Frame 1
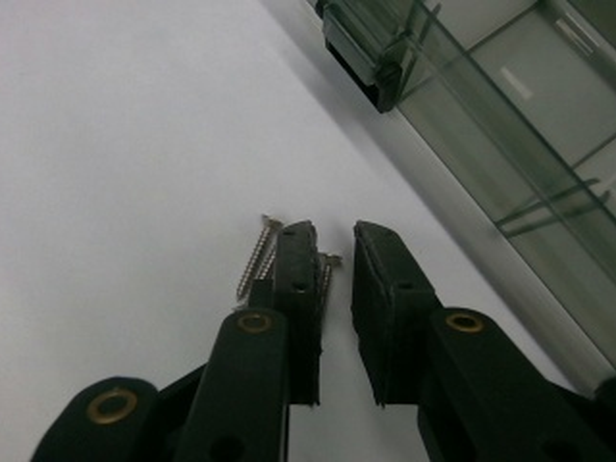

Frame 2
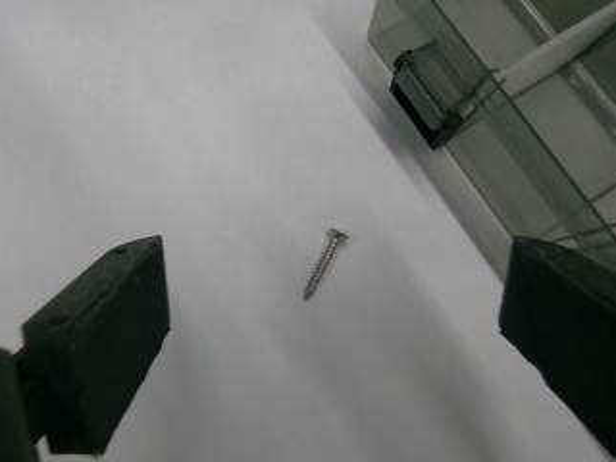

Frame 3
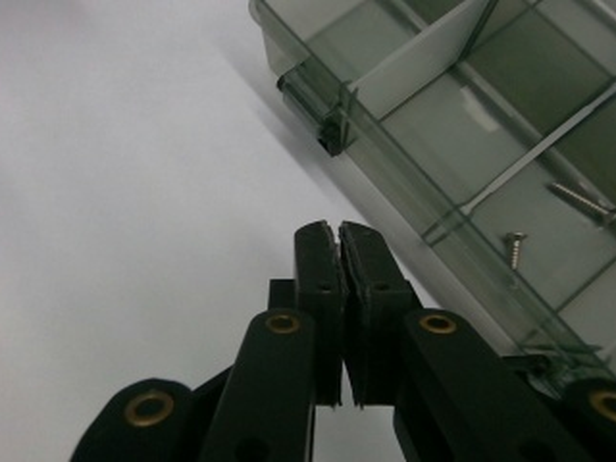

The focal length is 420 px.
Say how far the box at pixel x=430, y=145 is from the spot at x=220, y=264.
0.091 m.

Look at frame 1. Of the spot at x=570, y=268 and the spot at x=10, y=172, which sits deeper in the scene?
The spot at x=10, y=172.

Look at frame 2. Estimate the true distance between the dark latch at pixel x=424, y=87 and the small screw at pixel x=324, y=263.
0.061 m.

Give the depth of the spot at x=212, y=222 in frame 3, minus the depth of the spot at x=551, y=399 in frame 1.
0.103 m.

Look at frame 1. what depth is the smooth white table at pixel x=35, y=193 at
0.121 m.

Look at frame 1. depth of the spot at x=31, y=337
0.113 m.

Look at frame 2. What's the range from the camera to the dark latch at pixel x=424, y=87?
0.121 m.

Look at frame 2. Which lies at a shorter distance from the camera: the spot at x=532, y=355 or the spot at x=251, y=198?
The spot at x=532, y=355.

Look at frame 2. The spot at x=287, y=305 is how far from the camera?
0.135 m.

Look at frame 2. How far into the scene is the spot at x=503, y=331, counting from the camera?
0.095 m.

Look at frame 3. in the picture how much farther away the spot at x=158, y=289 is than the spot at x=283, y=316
0.078 m.

